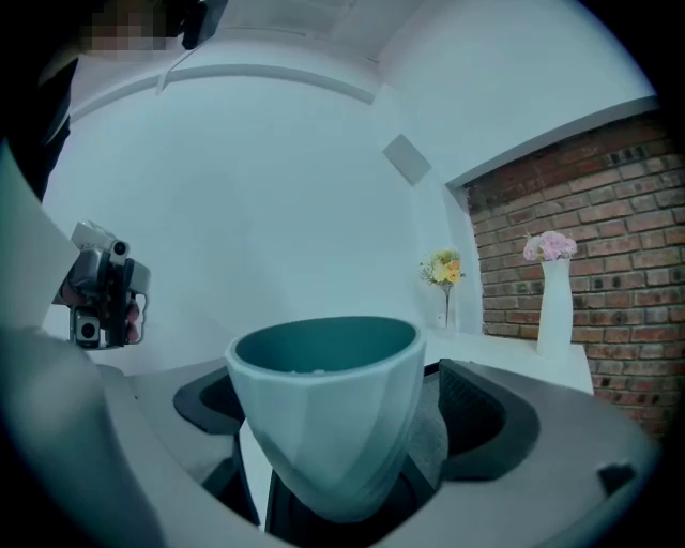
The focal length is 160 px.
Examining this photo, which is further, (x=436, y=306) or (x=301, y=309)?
(x=436, y=306)

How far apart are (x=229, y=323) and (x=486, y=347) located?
0.767m

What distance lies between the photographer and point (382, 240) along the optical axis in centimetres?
61.8

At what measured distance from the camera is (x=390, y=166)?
0.685 metres

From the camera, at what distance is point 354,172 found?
60.1 centimetres

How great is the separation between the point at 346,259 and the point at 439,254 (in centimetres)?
32.3

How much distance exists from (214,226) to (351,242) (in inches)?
17.45

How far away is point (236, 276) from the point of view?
0.409m

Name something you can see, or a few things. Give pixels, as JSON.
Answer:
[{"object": "cup", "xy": [326, 407]}]

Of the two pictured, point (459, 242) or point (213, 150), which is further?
point (459, 242)

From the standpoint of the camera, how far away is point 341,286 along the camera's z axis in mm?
533

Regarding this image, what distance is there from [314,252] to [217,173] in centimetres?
42.1

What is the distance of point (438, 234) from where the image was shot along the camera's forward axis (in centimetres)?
61.6

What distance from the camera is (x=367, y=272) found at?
57.8cm

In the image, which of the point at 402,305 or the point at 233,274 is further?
the point at 402,305

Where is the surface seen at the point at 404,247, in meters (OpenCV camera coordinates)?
(0.262, -0.121, 0.661)

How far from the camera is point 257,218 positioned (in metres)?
0.444

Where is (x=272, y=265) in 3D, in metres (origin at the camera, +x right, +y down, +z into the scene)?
(-0.207, -0.029, 0.452)
